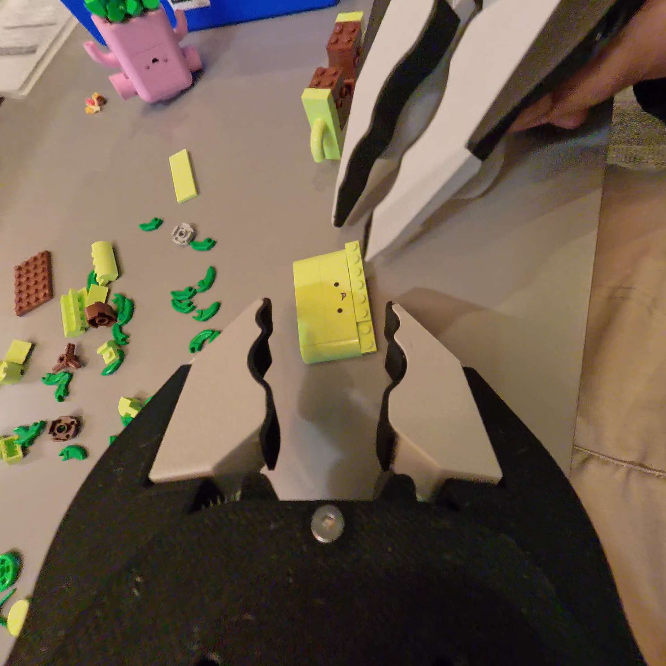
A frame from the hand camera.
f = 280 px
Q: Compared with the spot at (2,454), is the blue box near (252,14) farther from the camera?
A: yes
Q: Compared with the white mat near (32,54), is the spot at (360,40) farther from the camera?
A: no
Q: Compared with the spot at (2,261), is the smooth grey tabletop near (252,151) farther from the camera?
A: no
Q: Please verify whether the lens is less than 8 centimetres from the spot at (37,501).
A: no
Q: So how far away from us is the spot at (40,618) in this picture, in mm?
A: 43 millimetres from the camera.
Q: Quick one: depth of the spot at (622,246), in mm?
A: Close to 171 millimetres.
